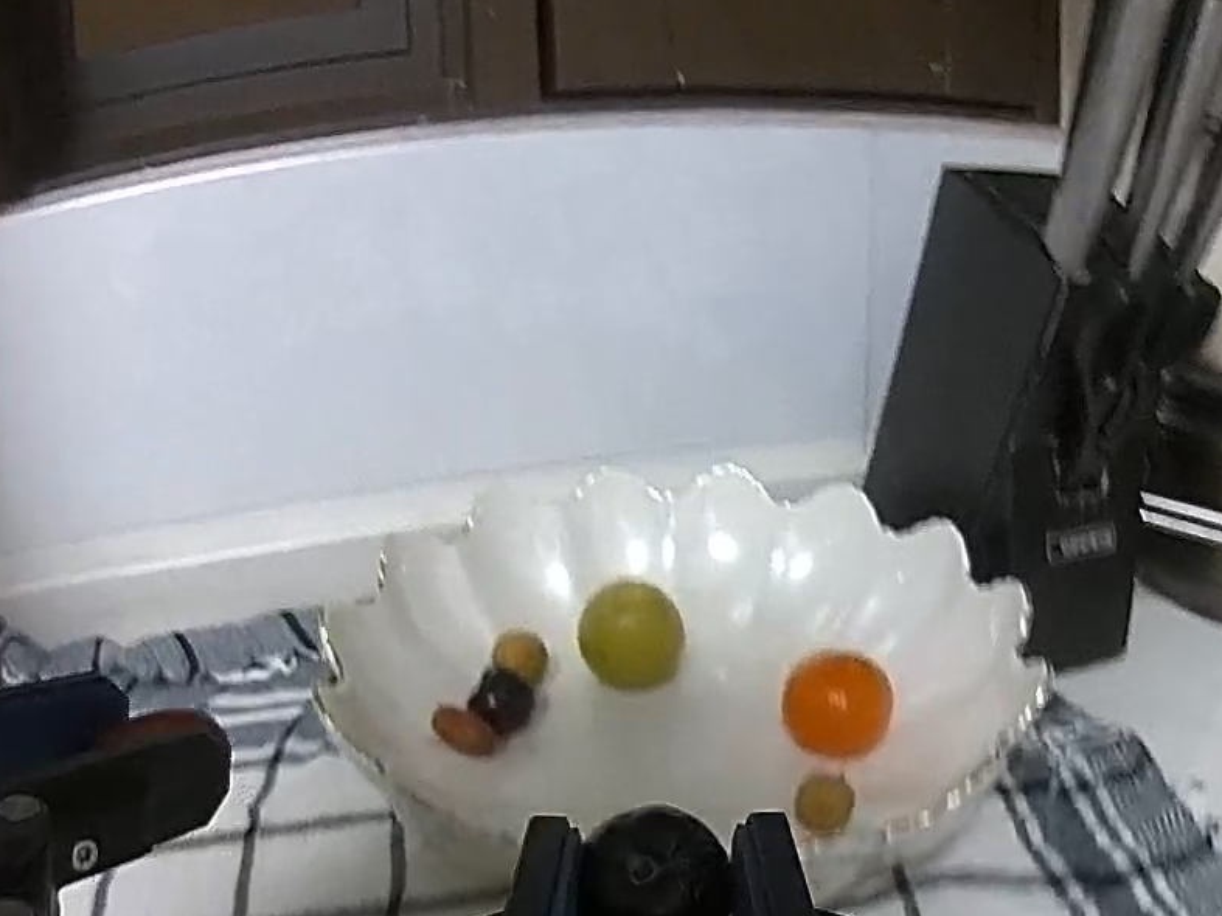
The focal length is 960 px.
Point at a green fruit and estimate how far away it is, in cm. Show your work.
Position in the image: (628, 626)
Opposite edges: (631, 579), (631, 691)
Size in the image = 691 − 579 = 112 px
Physical size ≈ 4.9 cm
Distance = focal length × physical size ÷ size in the image = 960 × 4.9 ÷ 112 = 42.0 cm
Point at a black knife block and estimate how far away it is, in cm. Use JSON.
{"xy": [965, 437], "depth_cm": 42.3}
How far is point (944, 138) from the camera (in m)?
0.499
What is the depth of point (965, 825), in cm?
35.1
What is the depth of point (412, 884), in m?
0.335
